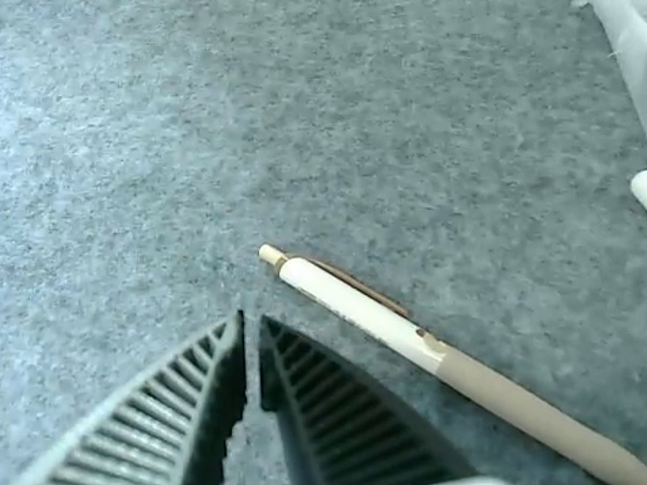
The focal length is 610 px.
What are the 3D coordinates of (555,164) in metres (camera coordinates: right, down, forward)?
(0.079, -0.026, 0.209)

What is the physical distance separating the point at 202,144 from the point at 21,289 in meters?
0.087

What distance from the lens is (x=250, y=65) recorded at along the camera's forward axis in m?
0.258

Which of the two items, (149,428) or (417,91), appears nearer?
(149,428)

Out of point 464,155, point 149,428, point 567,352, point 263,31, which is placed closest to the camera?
point 149,428

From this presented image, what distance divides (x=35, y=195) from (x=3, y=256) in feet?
0.091

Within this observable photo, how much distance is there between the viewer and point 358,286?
19.8 cm

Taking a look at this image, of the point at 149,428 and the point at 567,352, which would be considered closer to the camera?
the point at 149,428

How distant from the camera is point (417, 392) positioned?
0.183 m

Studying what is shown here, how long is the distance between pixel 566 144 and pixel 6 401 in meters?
0.210

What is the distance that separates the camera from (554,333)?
18.3 cm

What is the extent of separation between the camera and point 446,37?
0.246m

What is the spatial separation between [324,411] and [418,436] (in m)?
0.016

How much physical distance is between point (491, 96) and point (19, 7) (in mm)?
238

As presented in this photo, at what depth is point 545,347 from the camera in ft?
0.597

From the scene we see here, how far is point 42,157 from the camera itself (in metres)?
0.254

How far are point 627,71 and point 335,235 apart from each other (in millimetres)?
123

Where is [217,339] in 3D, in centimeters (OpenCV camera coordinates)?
(-2.1, 1.9, 11.9)

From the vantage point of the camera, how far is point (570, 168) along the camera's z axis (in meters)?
0.207

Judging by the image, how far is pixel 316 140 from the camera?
0.233 metres

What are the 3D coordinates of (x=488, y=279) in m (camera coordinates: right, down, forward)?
(0.052, 0.012, 0.195)

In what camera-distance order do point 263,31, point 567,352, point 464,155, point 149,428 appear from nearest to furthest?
point 149,428 → point 567,352 → point 464,155 → point 263,31

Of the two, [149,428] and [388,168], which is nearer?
[149,428]
